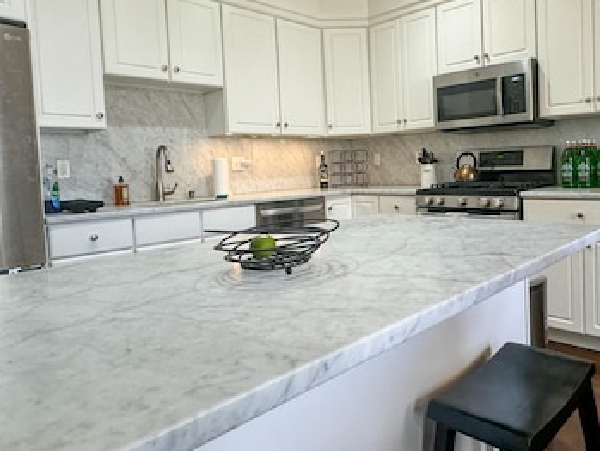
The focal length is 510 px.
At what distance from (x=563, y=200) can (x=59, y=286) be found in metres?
2.58

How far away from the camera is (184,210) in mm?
3128

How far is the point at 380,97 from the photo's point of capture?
4108 millimetres

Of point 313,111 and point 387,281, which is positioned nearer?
point 387,281

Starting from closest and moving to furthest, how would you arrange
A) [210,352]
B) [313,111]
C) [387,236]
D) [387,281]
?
[210,352] → [387,281] → [387,236] → [313,111]

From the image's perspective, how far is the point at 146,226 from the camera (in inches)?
118

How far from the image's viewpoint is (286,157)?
14.3 ft

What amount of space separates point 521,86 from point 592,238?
217cm

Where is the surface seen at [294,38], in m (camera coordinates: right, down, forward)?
(-0.02, -1.44, 4.01)

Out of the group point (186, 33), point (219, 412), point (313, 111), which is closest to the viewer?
point (219, 412)

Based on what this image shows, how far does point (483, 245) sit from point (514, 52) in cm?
251

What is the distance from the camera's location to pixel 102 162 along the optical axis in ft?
11.2

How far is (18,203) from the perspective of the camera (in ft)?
8.15

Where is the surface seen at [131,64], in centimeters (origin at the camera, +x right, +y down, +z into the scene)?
(-97, -95, 318)

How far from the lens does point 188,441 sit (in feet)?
1.55

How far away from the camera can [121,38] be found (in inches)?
124

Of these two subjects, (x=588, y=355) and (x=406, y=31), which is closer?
(x=588, y=355)

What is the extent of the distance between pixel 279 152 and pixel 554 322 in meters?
2.50

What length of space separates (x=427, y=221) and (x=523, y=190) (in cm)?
160

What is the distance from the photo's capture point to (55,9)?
2.92m

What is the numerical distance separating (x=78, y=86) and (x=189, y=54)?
0.75 m

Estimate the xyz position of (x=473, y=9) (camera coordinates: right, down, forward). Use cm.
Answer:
(120, -148, 338)

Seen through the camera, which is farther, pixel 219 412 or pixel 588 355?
pixel 588 355
